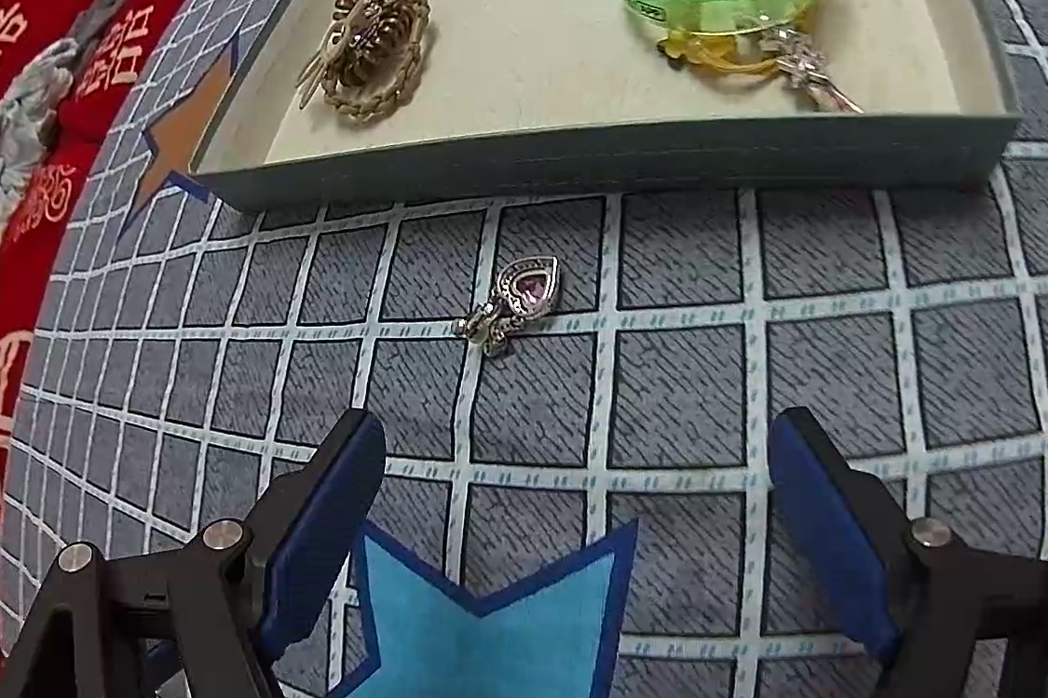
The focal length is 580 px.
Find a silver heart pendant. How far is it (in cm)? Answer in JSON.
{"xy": [516, 297], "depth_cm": 16.3}
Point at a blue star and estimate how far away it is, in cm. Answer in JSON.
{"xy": [497, 674], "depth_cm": 12.3}
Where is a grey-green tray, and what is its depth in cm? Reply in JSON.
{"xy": [609, 167], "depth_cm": 15.8}
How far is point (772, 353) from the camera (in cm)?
13.9
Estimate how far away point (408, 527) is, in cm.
14.8
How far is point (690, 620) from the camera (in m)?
0.117
